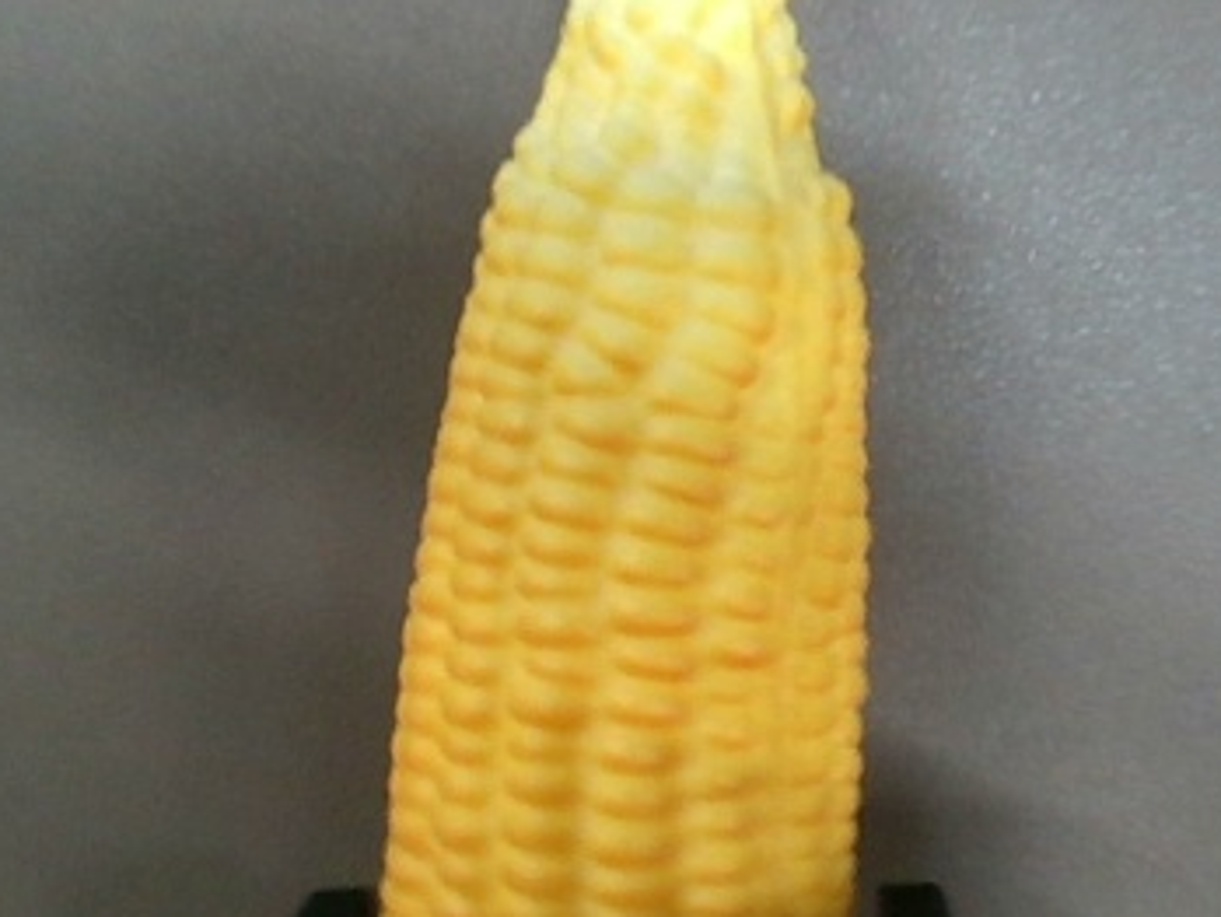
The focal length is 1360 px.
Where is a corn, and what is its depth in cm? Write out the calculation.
Location: (634, 610)
Edges: (422, 547), (862, 576)
Size in the image = √((862 − 422)² + (576 − 547)²) = 441 px
Physical size ≈ 4.1 cm
Depth = focal length × physical size / size in the image = 1360 × 4.1 / 441 = 12.6 cm
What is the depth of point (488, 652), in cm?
12.2
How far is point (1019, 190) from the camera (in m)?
0.146
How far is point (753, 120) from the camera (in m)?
0.119
